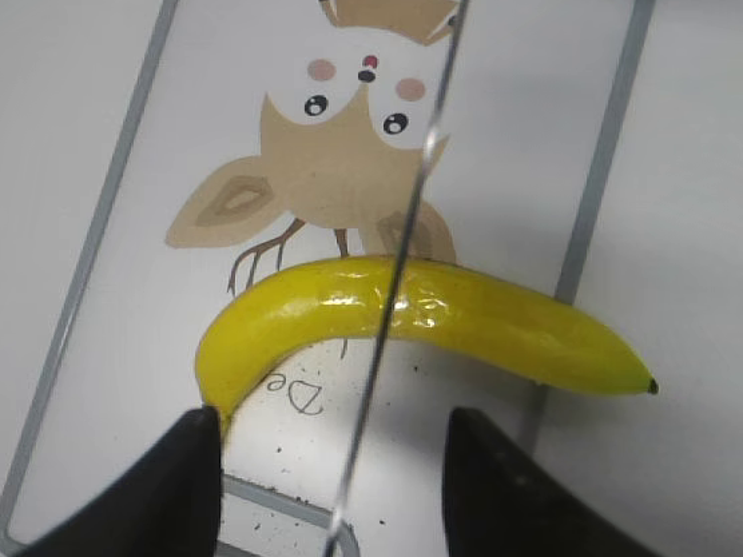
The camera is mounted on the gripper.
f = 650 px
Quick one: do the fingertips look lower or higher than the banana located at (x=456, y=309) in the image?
lower
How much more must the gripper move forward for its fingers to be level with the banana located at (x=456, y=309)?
0.137 m
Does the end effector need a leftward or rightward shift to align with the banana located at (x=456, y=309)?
right
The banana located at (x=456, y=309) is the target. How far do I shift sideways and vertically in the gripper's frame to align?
0.050 m to the right; 0.027 m down
